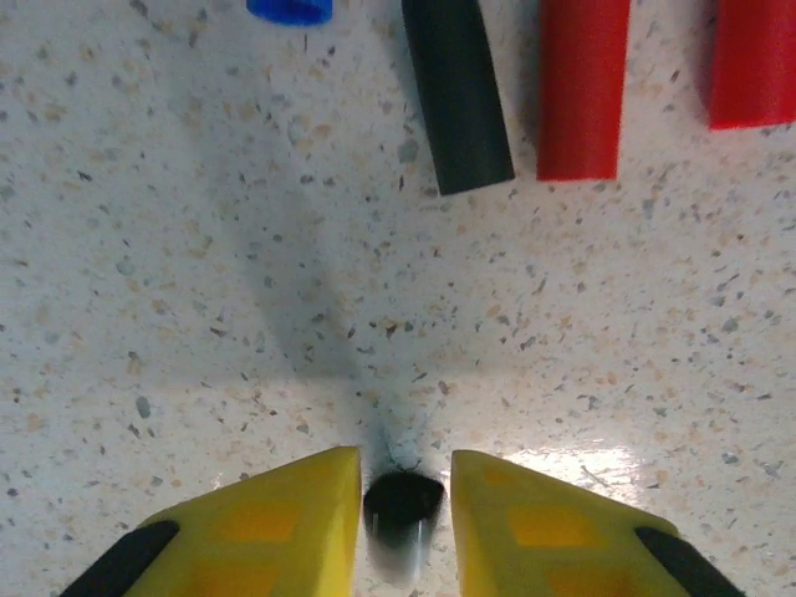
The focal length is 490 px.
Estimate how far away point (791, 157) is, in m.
0.105
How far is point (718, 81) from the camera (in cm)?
9.6
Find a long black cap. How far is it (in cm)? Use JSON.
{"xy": [449, 44], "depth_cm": 8.7}
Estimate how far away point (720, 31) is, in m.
0.094
